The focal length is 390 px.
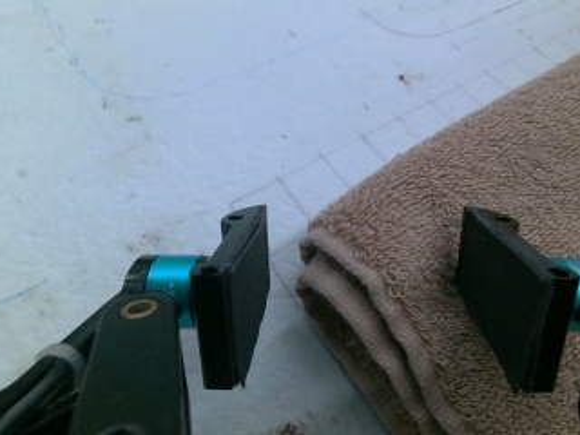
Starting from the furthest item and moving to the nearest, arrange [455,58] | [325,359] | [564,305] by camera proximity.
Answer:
1. [455,58]
2. [325,359]
3. [564,305]

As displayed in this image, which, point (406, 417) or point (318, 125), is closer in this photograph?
point (406, 417)

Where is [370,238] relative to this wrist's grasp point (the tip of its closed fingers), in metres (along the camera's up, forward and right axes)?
(0.001, -0.017, -0.001)

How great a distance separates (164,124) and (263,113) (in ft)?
0.125

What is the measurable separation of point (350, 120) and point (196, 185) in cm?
6.7

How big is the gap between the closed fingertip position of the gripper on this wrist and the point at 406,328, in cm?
3.2

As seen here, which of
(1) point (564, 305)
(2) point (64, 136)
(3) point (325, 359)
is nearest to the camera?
(1) point (564, 305)

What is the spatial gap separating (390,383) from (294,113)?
110mm

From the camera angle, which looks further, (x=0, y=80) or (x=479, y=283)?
(x=0, y=80)

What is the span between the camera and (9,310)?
0.376ft

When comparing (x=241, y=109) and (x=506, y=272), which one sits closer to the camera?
(x=506, y=272)

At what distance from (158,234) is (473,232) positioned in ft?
0.306

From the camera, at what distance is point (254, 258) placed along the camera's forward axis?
0.278 feet

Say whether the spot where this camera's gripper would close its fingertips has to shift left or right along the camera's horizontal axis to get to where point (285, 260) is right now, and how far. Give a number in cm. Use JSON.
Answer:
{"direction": "left", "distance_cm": 2.2}

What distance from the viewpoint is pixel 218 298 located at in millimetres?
70

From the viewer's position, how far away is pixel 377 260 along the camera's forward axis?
3.61 inches

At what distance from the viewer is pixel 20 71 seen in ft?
0.540

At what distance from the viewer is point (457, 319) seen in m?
0.089

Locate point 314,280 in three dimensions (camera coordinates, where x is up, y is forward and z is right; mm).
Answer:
(-15, 92, 6)

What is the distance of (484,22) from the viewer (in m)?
0.204

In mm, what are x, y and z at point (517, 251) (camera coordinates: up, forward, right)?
(-6, 71, 44)

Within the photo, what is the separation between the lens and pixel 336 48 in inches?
7.22

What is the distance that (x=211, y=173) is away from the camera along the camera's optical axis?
14.2cm

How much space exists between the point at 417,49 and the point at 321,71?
0.053 metres

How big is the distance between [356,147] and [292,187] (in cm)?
3.2

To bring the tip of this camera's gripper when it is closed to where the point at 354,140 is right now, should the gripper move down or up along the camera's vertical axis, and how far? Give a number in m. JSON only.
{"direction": "up", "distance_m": 0.037}

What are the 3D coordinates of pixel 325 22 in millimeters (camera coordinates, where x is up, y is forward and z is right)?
(97, 193, 18)
